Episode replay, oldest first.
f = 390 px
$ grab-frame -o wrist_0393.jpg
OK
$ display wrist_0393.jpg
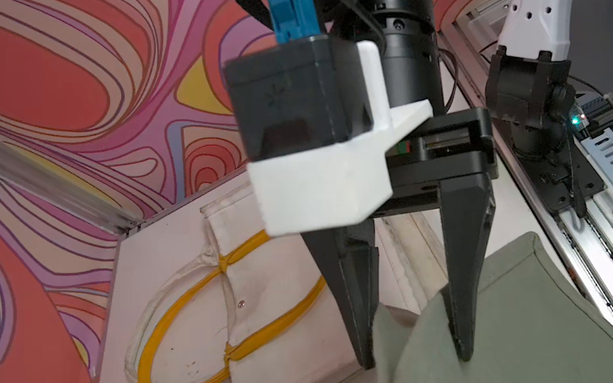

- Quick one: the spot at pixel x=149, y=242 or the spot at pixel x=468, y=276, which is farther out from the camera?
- the spot at pixel x=149, y=242
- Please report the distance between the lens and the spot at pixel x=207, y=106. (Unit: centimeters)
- 75.7 cm
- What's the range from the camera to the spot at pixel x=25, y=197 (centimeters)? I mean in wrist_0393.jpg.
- 80.5 cm
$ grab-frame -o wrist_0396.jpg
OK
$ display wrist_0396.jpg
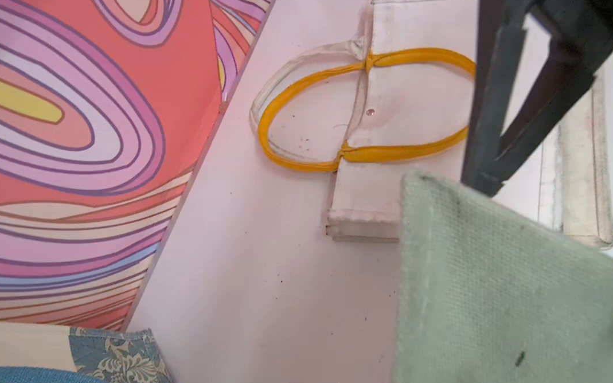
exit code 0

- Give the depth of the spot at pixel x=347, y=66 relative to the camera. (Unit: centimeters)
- 60.9 cm
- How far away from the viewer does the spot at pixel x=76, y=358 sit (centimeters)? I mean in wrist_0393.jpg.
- 73.2 cm
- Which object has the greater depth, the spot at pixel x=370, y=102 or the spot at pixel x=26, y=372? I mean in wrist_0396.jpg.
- the spot at pixel x=370, y=102
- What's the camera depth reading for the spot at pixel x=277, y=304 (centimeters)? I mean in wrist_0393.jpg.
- 53.4 cm
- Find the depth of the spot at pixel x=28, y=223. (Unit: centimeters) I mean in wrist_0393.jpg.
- 78.8 cm
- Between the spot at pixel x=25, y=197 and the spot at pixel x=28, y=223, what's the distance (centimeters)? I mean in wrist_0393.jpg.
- 4.7 cm
